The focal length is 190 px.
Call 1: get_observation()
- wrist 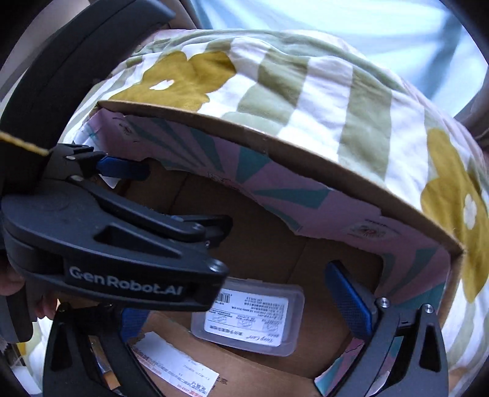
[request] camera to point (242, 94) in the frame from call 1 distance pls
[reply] 21.1 cm.
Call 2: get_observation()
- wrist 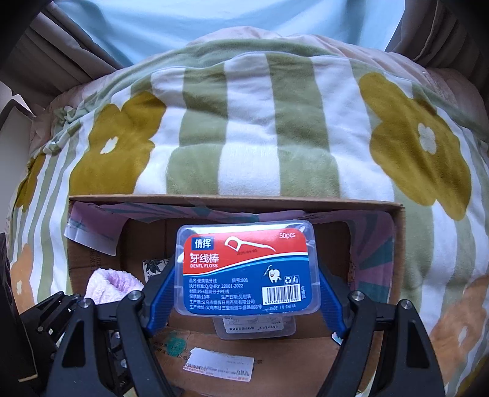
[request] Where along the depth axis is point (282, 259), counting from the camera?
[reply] 8.7 cm.
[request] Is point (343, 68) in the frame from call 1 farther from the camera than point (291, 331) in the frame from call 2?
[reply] Yes.
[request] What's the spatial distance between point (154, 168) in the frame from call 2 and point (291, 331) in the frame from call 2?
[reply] 26.2 cm.
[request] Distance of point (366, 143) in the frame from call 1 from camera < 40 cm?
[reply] Yes.
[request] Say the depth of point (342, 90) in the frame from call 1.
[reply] 19.2 cm.
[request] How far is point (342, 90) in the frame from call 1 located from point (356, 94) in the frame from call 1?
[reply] 2.2 cm.
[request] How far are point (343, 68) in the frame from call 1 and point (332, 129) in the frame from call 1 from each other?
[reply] 12.8 cm.
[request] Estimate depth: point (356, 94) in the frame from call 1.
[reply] 18.8 cm.
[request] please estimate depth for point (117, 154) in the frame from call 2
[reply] 25.9 cm.
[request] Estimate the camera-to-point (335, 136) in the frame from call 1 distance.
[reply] 17.9 cm.
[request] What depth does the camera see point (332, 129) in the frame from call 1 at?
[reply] 18.2 cm.
